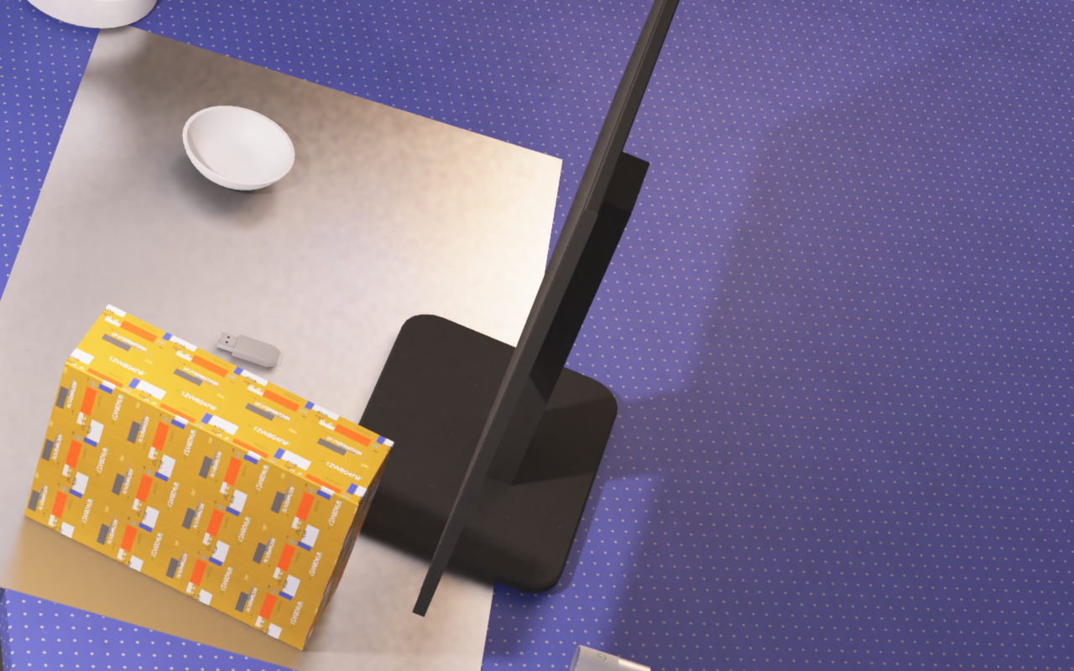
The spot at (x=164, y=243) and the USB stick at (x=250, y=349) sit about 0.12 metres from each other.
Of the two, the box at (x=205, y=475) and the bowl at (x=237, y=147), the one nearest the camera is the box.
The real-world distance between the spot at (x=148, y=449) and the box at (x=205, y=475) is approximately 0.04 metres.
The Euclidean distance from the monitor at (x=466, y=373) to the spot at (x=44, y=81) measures 0.40 metres.
